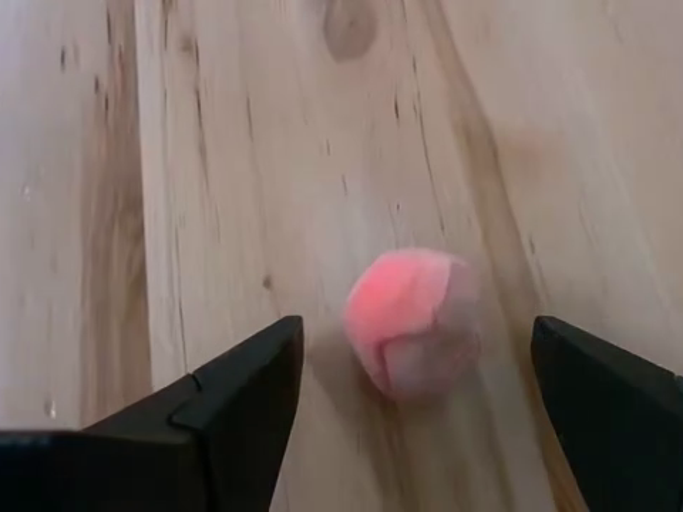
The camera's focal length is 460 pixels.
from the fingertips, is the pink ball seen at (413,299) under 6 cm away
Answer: Yes
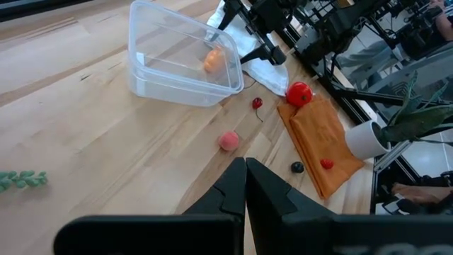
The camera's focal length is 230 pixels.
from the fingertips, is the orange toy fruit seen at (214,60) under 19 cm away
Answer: No
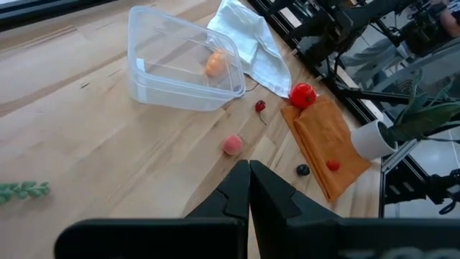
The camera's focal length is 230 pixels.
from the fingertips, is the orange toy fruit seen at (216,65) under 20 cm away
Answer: No
